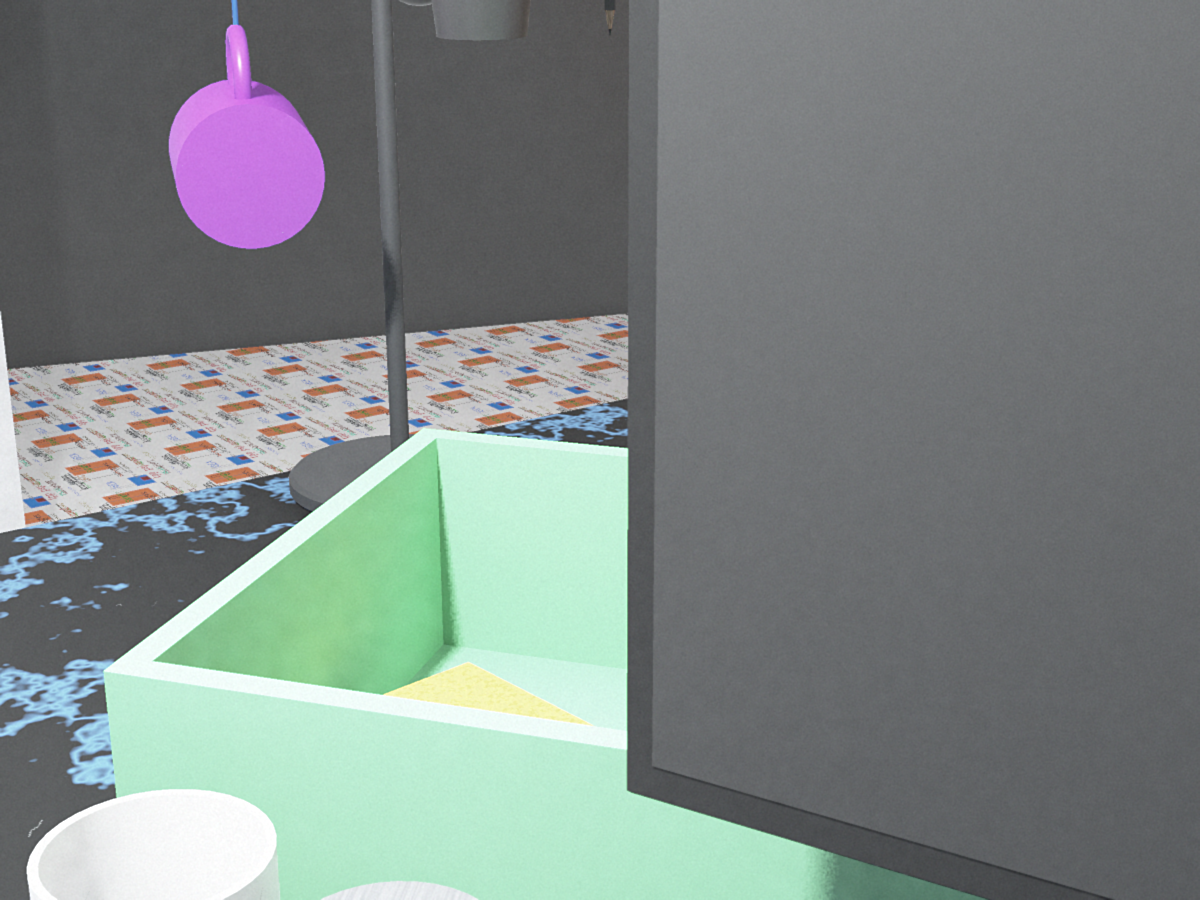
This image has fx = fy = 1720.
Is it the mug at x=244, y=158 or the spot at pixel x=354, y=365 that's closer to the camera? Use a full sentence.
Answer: For the mug at x=244, y=158 versus the spot at pixel x=354, y=365, closer to the camera is the mug at x=244, y=158.
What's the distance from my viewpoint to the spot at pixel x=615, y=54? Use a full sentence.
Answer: The photo places the spot at pixel x=615, y=54 at a depth of 3.86 m.
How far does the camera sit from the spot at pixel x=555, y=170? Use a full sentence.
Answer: In this image, the depth of the spot at pixel x=555, y=170 is roughly 3.89 m.
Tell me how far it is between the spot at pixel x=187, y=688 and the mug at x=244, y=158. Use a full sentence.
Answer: The distance separating the spot at pixel x=187, y=688 and the mug at x=244, y=158 is roughly 0.42 m.
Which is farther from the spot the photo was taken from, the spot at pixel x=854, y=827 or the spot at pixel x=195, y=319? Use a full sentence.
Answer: Of the spot at pixel x=854, y=827 and the spot at pixel x=195, y=319, the more distant from the viewpoint is the spot at pixel x=195, y=319.
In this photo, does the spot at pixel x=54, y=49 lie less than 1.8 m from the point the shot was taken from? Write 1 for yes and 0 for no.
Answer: 0
